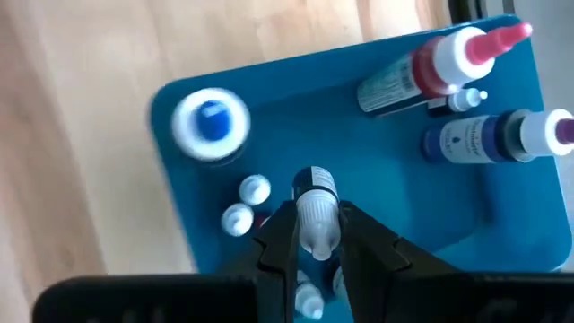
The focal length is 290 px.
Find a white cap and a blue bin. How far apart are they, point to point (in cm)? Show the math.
White cap: pixel (256, 185), depth ≈ 17.1 cm
Blue bin: pixel (479, 212), depth ≈ 27.5 cm
Offset across the image ≈ 20.2 cm
Depth offset = 27.5 − 17.1 = 10.4 cm
Total distance = √(offset across the image² + depth offset²) = √(20.2² + 10.4²) = 22.7 cm
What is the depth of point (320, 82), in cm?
21.9
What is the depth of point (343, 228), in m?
0.089
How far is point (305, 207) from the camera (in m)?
0.106
